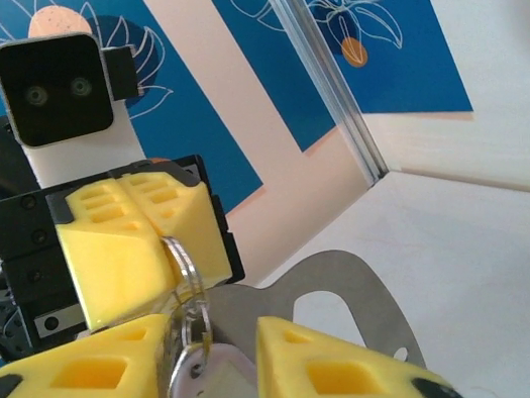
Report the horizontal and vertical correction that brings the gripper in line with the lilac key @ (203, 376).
0.003m to the left, then 0.010m down
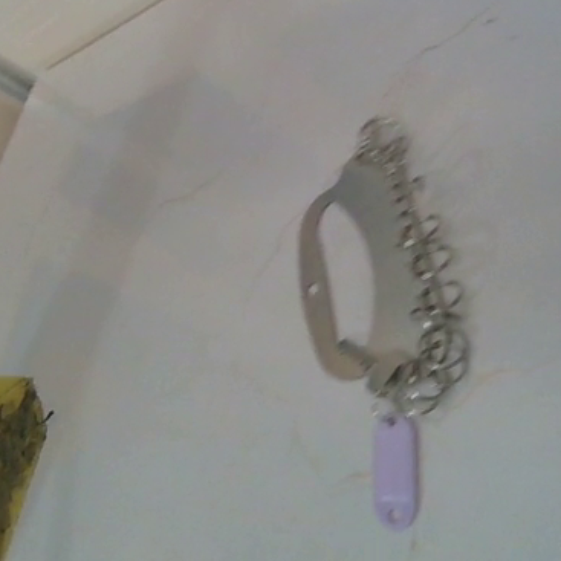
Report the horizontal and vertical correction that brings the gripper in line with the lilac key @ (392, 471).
0.034m to the right, then 0.166m down
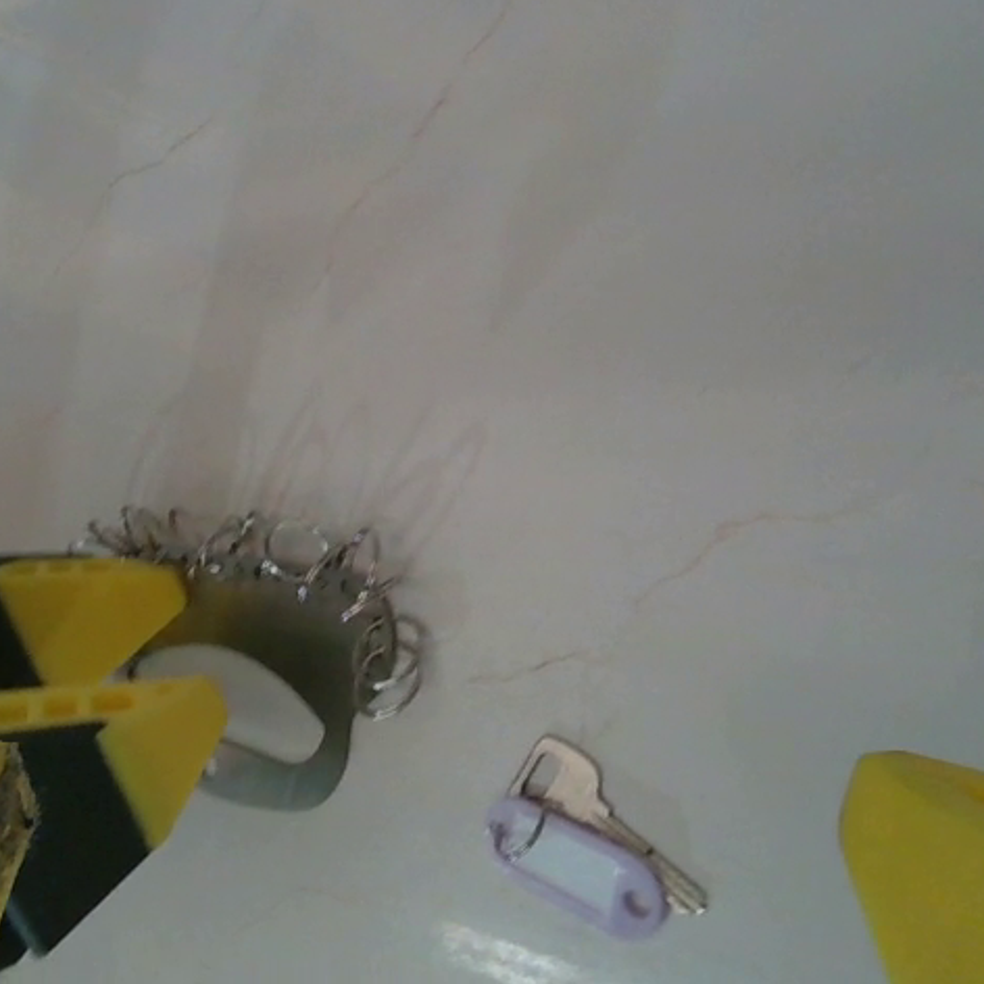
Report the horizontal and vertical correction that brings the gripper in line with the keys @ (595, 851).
0.040m to the right, then 0.094m down
